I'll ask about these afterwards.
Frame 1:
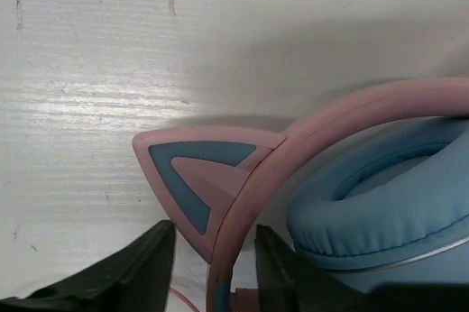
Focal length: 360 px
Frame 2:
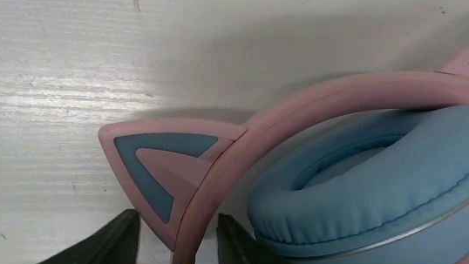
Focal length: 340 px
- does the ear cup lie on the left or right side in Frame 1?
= right
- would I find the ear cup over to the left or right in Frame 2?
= right
